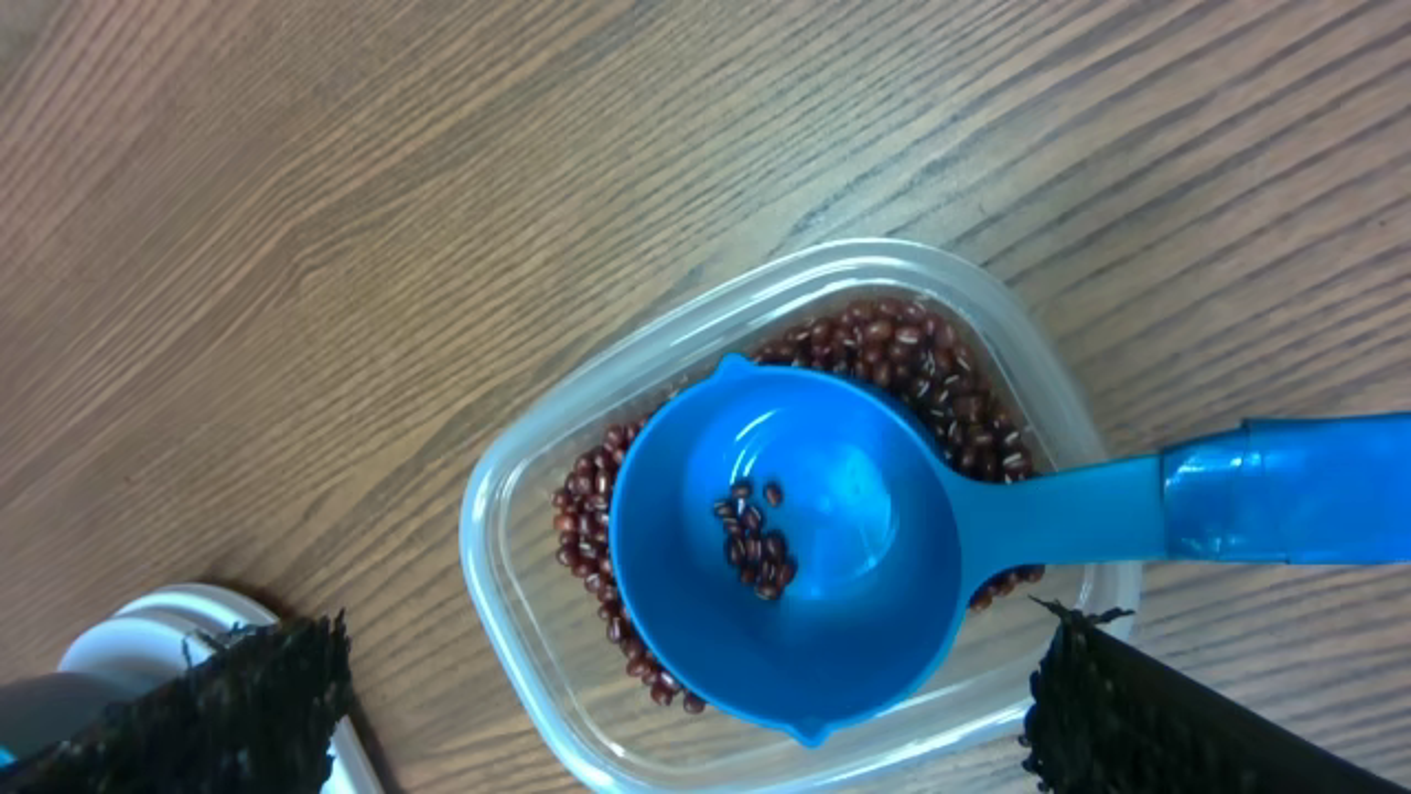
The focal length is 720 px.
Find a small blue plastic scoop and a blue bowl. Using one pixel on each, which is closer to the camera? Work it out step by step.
Small blue plastic scoop: pixel (1282, 492), depth ≈ 12.9 cm
Blue bowl: pixel (805, 660), depth ≈ 19.2 cm
Comparison: 12.9 < 19.2
Closer: small blue plastic scoop
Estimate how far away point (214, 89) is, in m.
0.30
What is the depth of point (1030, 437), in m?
0.18
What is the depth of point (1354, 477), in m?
0.12
